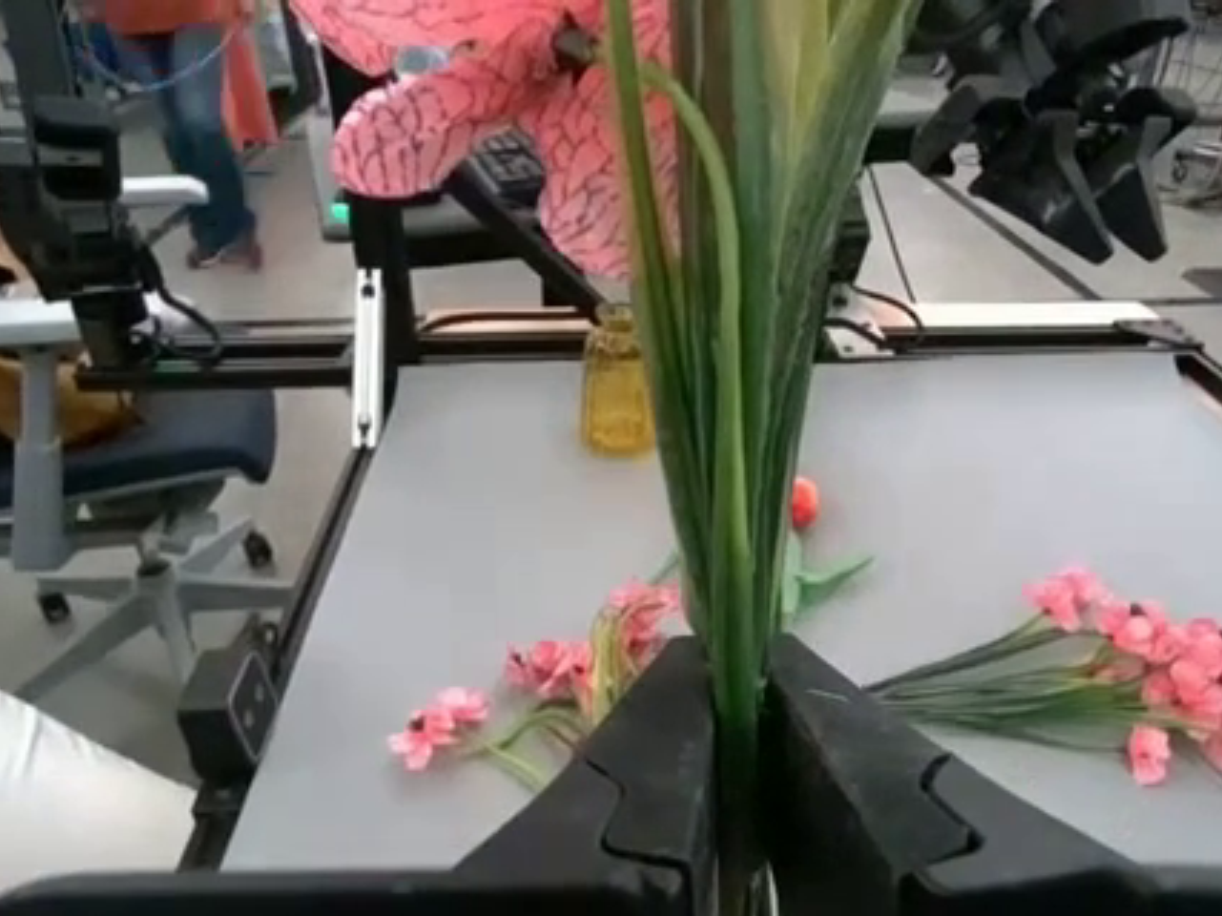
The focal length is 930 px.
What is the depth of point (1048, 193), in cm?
48.7
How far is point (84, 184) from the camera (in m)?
0.545
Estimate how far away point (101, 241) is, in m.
0.756
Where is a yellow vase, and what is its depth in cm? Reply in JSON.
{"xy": [616, 390], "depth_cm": 70.9}
